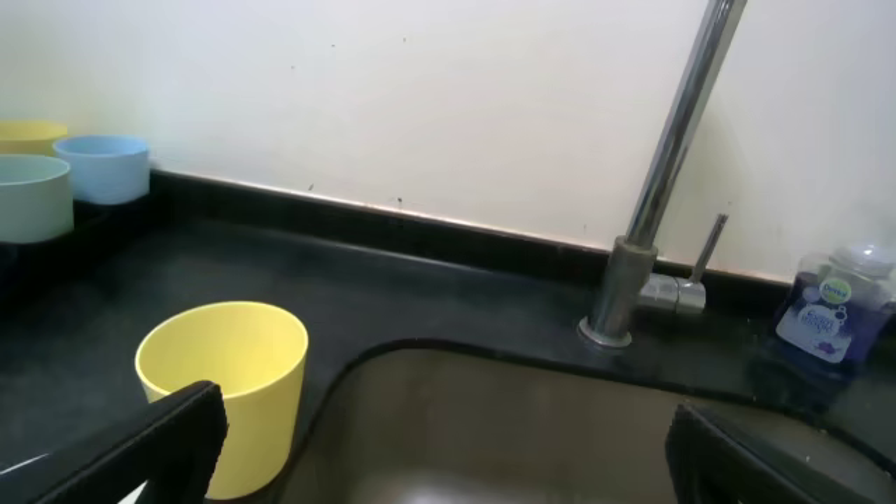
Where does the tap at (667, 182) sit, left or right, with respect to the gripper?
Right.
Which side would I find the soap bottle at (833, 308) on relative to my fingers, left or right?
Right.
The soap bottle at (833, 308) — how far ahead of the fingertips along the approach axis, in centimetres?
25.8 centimetres.
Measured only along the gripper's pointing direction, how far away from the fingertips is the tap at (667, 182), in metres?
0.275 metres.
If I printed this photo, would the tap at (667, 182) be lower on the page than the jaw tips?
No.
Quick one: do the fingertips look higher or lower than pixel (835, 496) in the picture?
Higher.
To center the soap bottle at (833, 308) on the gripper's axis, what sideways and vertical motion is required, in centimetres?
Right by 32.7 centimetres and down by 14.8 centimetres.
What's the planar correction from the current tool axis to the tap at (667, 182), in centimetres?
Right by 16.7 centimetres and down by 4.2 centimetres.
